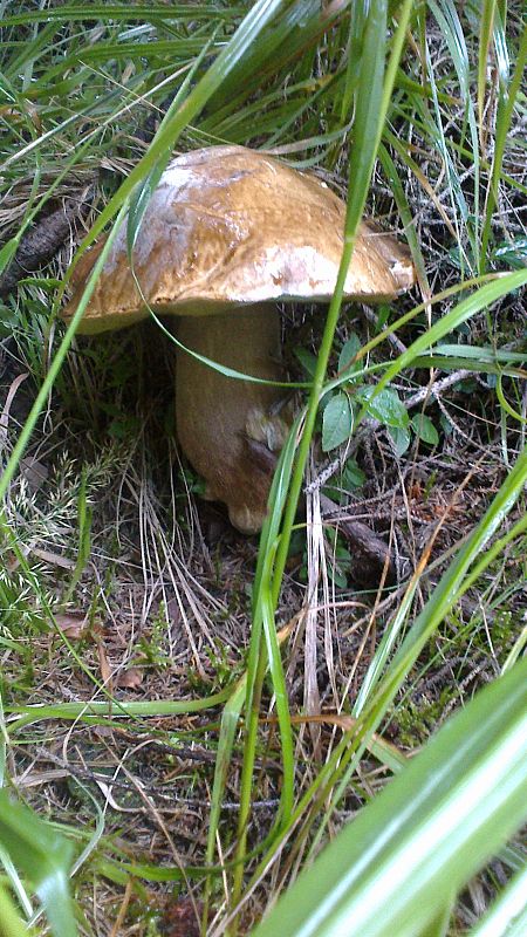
Is the mushroom stem at (232, 407) small enough across to fit a 4 in opening? Write 1 for yes and 0 for no.

1

Camera-to-green leaf at (336, 422) range in inches? A rough figure will do.

12 in.

From this vantage point, how far off is the dry stick at (376, 424) in inches? A rough figure will do.

14 in.

Whats the length of the mushroom stem at (232, 407)
(in inches) A rough figure will do.

4 in.

